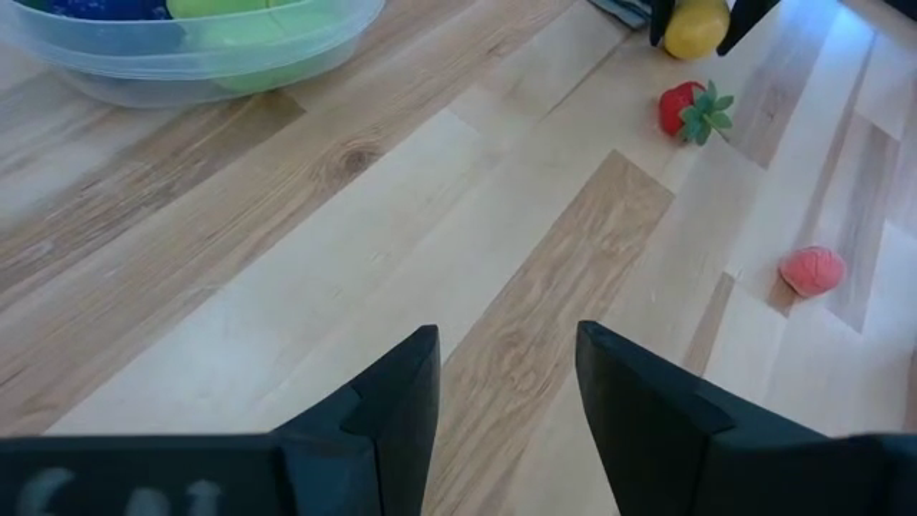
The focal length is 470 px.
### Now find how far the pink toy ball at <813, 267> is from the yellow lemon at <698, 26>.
About 17.1 cm, straight-line.

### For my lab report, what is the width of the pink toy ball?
About 2.9 cm, judging by the image.

